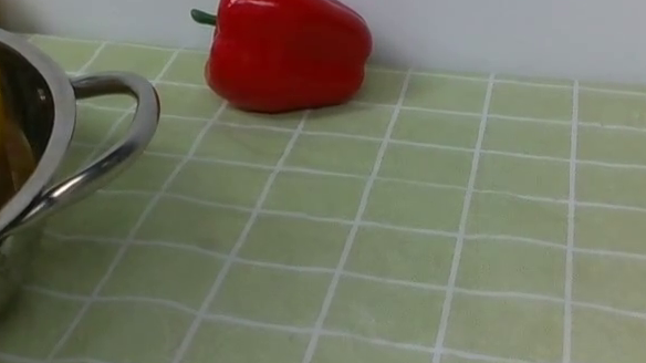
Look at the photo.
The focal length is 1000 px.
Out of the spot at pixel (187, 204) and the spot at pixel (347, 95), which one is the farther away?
spot at pixel (347, 95)
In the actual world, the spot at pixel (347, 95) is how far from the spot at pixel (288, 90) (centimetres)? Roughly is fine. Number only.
4
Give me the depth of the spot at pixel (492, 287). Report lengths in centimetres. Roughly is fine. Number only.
42
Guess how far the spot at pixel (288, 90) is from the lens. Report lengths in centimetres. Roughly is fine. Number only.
54
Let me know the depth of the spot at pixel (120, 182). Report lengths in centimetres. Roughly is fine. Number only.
50
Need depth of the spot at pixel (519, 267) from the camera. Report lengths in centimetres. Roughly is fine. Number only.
44
